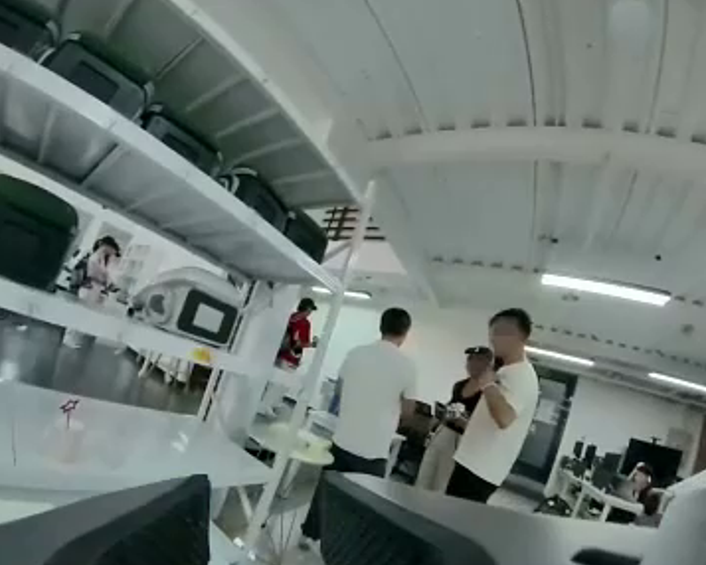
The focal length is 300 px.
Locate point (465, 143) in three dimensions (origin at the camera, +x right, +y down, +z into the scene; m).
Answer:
(0.805, -0.960, 2.068)

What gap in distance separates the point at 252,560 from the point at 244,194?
174.9 cm

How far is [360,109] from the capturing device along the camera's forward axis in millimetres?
2186

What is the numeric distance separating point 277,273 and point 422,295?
3.922 meters

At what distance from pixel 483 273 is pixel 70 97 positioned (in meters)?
4.141

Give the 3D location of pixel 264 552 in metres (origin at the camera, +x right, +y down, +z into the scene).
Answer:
(-0.402, 1.509, 1.218)

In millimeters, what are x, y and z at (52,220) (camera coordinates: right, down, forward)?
(-720, -190, 500)

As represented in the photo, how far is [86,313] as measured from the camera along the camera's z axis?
451 millimetres

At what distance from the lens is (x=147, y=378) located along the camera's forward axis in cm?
297.4

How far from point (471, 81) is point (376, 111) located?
0.701 metres

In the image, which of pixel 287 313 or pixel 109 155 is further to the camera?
pixel 287 313

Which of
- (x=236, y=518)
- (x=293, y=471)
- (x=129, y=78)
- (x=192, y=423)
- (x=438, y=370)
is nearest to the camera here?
(x=129, y=78)

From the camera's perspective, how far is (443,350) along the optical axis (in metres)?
4.686

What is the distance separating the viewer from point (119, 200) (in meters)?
0.902

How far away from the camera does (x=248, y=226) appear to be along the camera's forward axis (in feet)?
2.757

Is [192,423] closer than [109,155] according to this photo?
No

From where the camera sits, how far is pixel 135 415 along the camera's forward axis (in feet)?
3.115

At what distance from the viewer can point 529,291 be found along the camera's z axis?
381.6cm

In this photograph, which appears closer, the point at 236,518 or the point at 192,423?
the point at 192,423

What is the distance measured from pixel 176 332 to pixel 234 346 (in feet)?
2.482

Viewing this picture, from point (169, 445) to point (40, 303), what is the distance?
76.0 centimetres

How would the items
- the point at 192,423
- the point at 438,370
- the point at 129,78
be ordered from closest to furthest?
the point at 129,78
the point at 192,423
the point at 438,370

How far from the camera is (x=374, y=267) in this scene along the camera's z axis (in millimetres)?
4420
